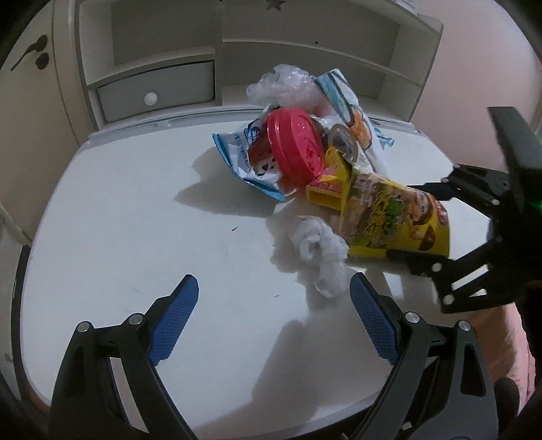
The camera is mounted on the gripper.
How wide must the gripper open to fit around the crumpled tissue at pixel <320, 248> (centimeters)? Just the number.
3.7
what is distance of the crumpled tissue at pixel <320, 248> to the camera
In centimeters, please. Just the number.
15.9
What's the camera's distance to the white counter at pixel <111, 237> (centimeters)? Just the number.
15.7
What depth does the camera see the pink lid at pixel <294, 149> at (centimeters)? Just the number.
17.4
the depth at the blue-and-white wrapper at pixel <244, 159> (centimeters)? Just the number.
17.5
